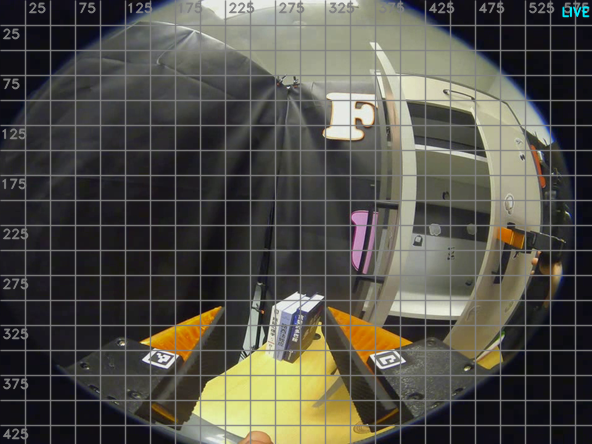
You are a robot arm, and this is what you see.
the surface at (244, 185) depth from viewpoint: 61 cm
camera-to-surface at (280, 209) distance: 77 cm
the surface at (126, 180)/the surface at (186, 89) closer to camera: the surface at (126, 180)
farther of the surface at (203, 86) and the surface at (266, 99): the surface at (266, 99)
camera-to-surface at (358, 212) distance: 71 cm
